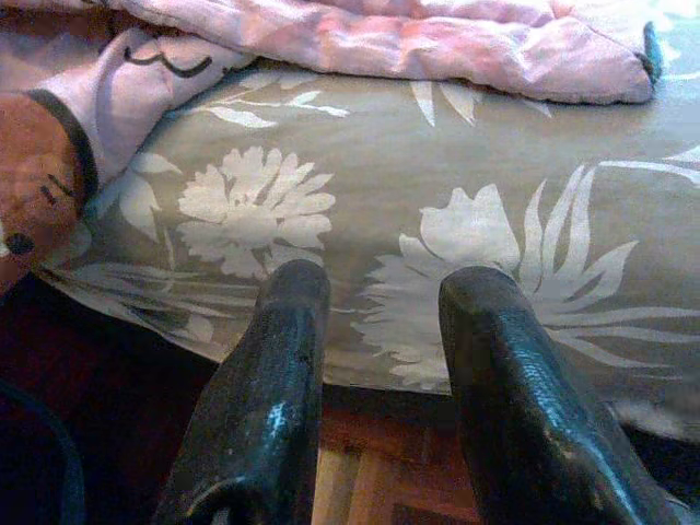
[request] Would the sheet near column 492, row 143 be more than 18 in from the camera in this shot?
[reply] no
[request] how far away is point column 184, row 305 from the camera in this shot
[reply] roughly 0.349 m
